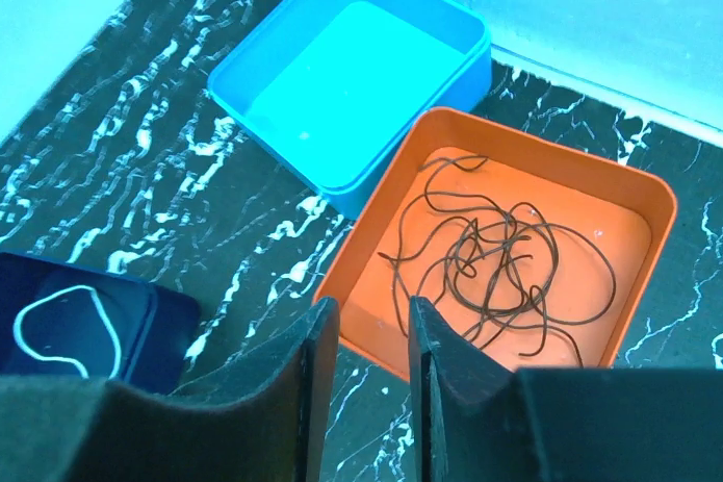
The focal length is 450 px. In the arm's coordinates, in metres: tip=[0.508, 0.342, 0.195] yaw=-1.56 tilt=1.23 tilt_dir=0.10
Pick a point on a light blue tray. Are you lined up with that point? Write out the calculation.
Light blue tray: at (345, 65)
Going straight down, the gripper lands at: (448, 364)
Offset right in the picture ~ -0.082 m
Offset up in the picture ~ 0.286 m
Picture right, in the arm's axes = (cos(yaw), sin(yaw)) = (cos(-1.56), sin(-1.56)) = (0.011, -1.000)
Picture up, in the arm's axes = (-sin(yaw), cos(yaw)) = (1.000, 0.011)
Move = offset right * picture right + offset up * picture up = -0.082 * (0.011, -1.000) + 0.286 * (1.000, 0.011) = (0.285, 0.085) m
Goal = tip + move = (0.508, 0.342) + (0.285, 0.085) = (0.793, 0.427) m
Length of the move = sqrt(0.285**2 + 0.085**2) = 0.297 m
Lined up (within 0.02 m)? 0.297 >= 0.02, so no
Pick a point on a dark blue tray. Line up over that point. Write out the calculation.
Dark blue tray: at (54, 318)
Going straight down, the gripper lands at: (448, 364)
Offset right in the picture ~ -0.365 m
Offset up in the picture ~ 0.055 m
Picture right, in the arm's axes = (cos(yaw), sin(yaw)) = (cos(-1.56), sin(-1.56)) = (0.011, -1.000)
Picture up, in the arm's axes = (-sin(yaw), cos(yaw)) = (1.000, 0.011)
Move = offset right * picture right + offset up * picture up = -0.365 * (0.011, -1.000) + 0.055 * (1.000, 0.011) = (0.051, 0.366) m
Goal = tip + move = (0.508, 0.342) + (0.051, 0.366) = (0.559, 0.708) m
Length of the move = sqrt(0.051**2 + 0.366**2) = 0.370 m
Already lined up (within 0.02 m)? 0.370 >= 0.02, so no
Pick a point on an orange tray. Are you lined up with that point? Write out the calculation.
Orange tray: at (612, 201)
Going straight down, the gripper lands at: (448, 364)
Offset right in the picture ~ 0.128 m
Offset up in the picture ~ 0.112 m
Picture right, in the arm's axes = (cos(yaw), sin(yaw)) = (cos(-1.56), sin(-1.56)) = (0.011, -1.000)
Picture up, in the arm's axes = (-sin(yaw), cos(yaw)) = (1.000, 0.011)
Move = offset right * picture right + offset up * picture up = 0.128 * (0.011, -1.000) + 0.112 * (1.000, 0.011) = (0.113, -0.127) m
Goal = tip + move = (0.508, 0.342) + (0.113, -0.127) = (0.621, 0.215) m
Length of the move = sqrt(0.113**2 + (-0.127)**2) = 0.170 m
Lined up (within 0.02 m)? 0.170 >= 0.02, so no
